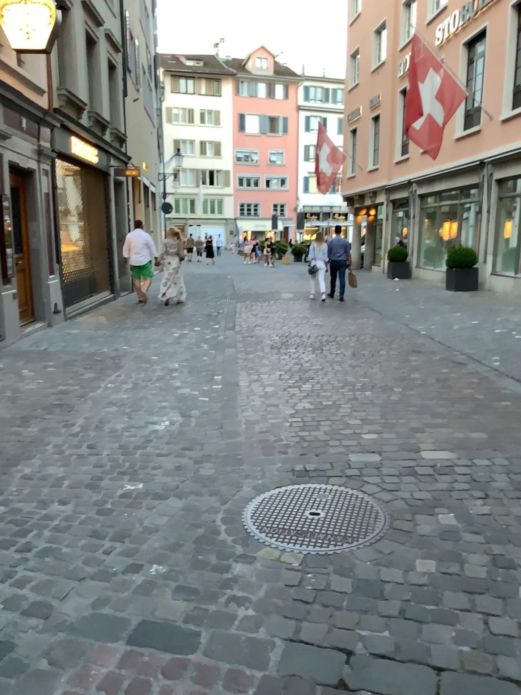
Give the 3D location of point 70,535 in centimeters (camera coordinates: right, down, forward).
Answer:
(-87, 90, 265)

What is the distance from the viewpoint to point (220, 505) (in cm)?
299

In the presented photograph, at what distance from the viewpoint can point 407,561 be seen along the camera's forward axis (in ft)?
7.93

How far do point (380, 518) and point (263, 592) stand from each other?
2.69 feet

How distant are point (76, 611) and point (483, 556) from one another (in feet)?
5.48

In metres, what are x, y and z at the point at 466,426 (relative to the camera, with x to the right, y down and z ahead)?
(1.50, 0.62, 4.15)

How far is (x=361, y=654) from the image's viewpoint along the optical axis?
1.87 meters

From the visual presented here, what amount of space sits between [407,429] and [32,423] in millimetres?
2720

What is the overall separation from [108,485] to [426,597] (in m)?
1.79

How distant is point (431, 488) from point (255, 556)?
115 centimetres

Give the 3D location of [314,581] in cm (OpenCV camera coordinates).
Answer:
(22, 96, 229)

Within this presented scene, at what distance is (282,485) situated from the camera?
10.6ft

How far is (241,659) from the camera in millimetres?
1855

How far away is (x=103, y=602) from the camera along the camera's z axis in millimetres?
2180

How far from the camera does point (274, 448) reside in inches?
151

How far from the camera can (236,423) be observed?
171 inches

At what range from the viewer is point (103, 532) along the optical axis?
2.69 m
